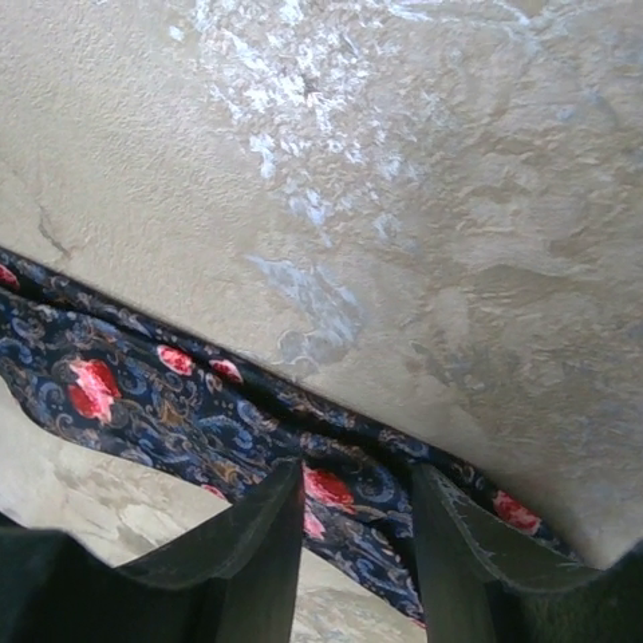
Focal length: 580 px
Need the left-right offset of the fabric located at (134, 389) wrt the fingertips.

6.9 cm to the left

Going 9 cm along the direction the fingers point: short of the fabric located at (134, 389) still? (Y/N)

N

